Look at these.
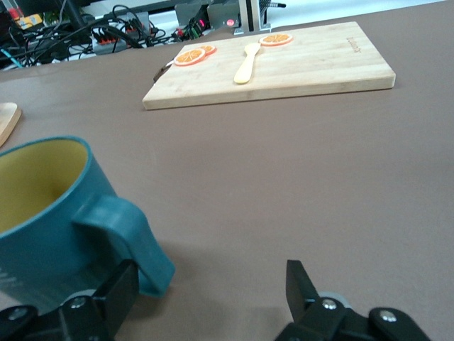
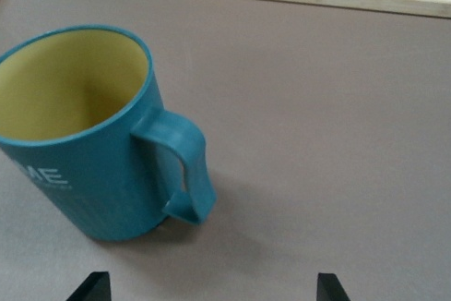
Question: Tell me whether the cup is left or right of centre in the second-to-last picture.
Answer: Left

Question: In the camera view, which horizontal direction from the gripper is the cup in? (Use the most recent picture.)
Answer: Left

